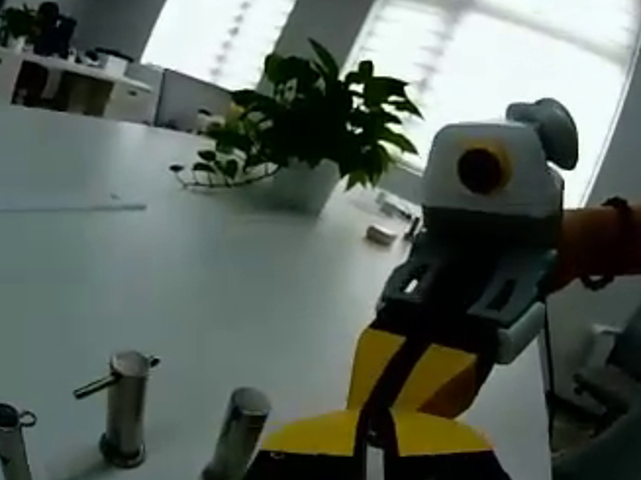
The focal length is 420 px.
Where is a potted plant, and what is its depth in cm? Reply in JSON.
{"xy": [316, 128], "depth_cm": 81.7}
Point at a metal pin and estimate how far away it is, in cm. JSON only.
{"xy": [120, 445], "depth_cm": 15.9}
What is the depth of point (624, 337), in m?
1.723
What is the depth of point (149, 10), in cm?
373.4
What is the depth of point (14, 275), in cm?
24.2
